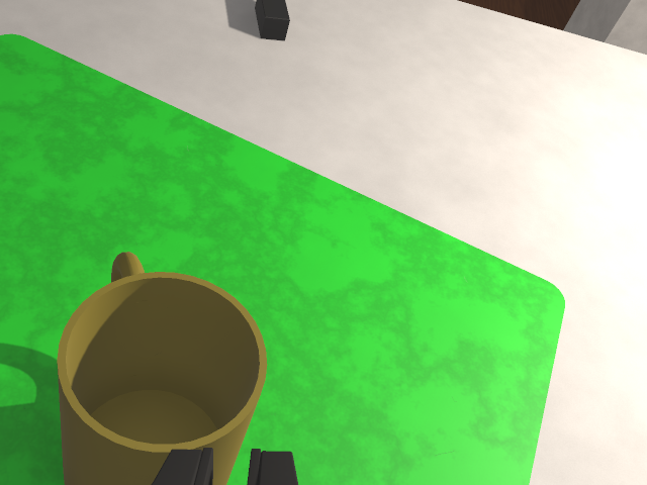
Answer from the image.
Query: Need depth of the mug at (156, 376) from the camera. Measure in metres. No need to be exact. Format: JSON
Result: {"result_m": 0.37}
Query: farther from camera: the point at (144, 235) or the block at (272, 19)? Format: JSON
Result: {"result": "block at (272, 19)"}
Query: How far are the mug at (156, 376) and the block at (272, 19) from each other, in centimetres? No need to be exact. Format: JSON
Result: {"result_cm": 34}
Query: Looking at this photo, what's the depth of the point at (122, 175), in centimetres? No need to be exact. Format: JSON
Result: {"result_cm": 47}
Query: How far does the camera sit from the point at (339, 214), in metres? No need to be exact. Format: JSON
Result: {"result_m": 0.50}
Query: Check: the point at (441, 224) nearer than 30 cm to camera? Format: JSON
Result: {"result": false}
